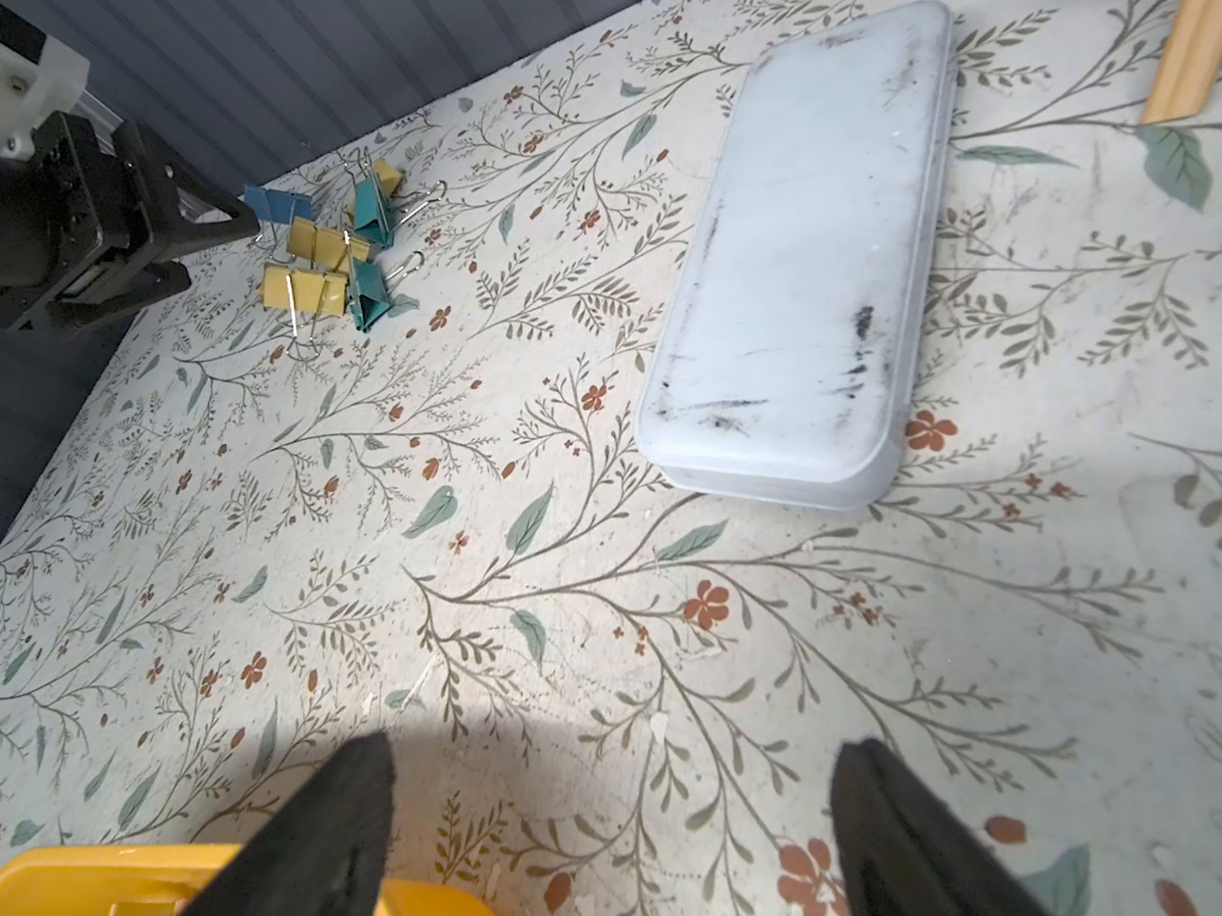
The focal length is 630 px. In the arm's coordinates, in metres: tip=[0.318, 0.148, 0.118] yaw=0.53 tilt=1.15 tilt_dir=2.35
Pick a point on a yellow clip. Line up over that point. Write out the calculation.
Yellow clip: at (317, 288)
Going straight down, the gripper lands at: (812, 831)
Offset right in the picture ≈ -0.277 m
Offset up in the picture ≈ 0.300 m
Picture right, in the arm's axes = (cos(yaw), sin(yaw)) = (cos(0.53), sin(0.53)) = (0.863, 0.506)
Picture up, in the arm's axes = (-sin(yaw), cos(yaw)) = (-0.506, 0.863)
Move = offset right × picture right + offset up × picture up = -0.277 × (0.863, 0.506) + 0.300 × (-0.506, 0.863) = (-0.391, 0.119) m
Goal = tip + move = (0.318, 0.148) + (-0.391, 0.119) = (-0.073, 0.267) m
Length of the move = √((-0.391)² + 0.119²) = 0.409 m
Lined up before the move (within 0.02 m)? 0.409 ≥ 0.02, so no
